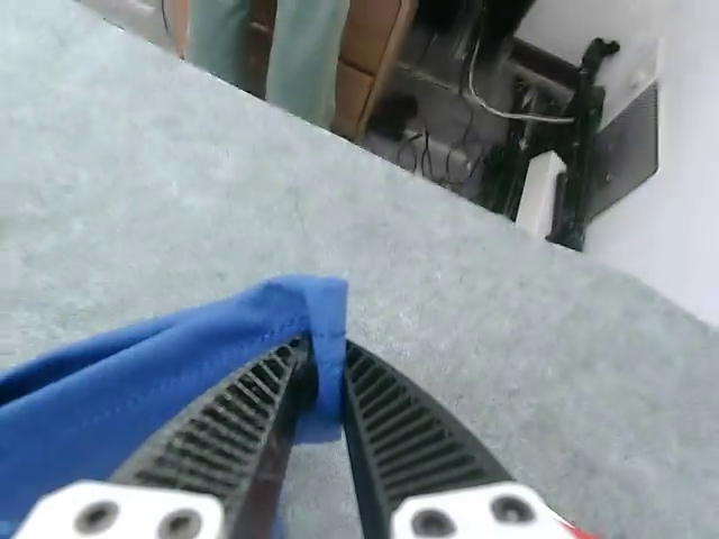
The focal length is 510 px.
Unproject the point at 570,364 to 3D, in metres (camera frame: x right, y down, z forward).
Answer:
(0.164, 0.077, 0.388)

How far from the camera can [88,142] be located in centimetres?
37.8

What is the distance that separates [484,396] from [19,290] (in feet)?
1.045

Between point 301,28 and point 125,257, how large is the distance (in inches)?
31.64

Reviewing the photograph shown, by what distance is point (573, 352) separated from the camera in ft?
1.289

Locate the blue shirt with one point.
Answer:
[170, 371]

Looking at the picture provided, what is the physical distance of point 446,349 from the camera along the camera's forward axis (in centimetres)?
37.2

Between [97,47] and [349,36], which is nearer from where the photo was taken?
[97,47]

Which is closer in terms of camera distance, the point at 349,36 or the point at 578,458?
the point at 578,458

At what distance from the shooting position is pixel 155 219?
1.195 feet

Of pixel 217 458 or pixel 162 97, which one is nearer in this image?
pixel 217 458

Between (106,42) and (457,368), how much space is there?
380 mm

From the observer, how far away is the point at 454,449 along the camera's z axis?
93mm

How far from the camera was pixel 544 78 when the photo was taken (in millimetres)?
1625

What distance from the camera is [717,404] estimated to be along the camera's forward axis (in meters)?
0.401

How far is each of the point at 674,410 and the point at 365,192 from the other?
291mm

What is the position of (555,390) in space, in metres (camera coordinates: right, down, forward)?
(0.149, 0.094, 0.377)

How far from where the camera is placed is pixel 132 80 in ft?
1.334
